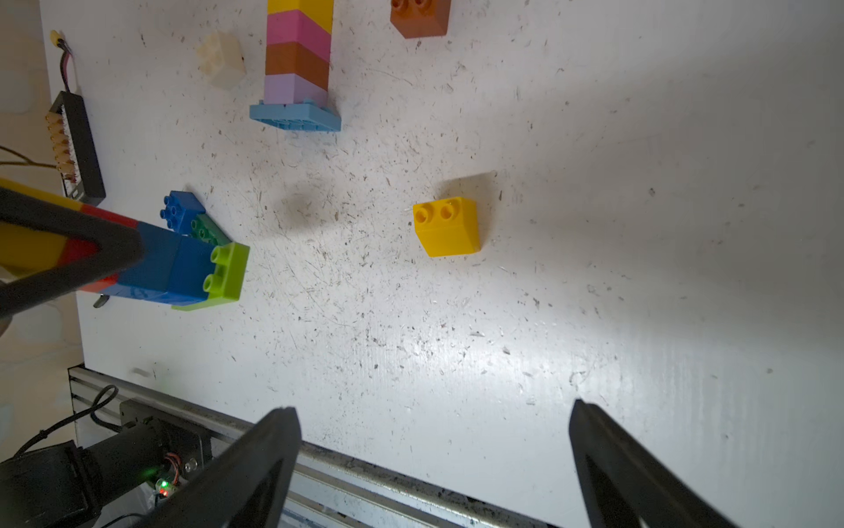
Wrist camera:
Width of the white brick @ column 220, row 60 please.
about 4.0 centimetres
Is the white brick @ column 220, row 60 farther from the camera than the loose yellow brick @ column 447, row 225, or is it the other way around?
the white brick
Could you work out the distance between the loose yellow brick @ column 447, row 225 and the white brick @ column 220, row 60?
about 26.3 centimetres
